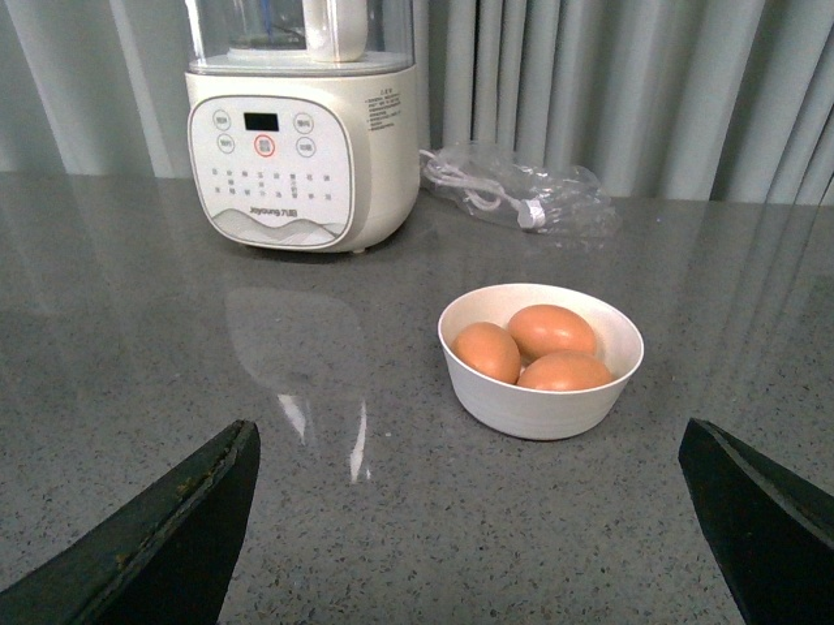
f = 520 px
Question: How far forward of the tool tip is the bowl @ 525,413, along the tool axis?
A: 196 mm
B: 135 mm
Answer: B

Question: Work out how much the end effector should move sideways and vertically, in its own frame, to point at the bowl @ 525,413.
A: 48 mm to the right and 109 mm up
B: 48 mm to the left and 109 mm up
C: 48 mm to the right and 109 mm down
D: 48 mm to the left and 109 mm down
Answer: C

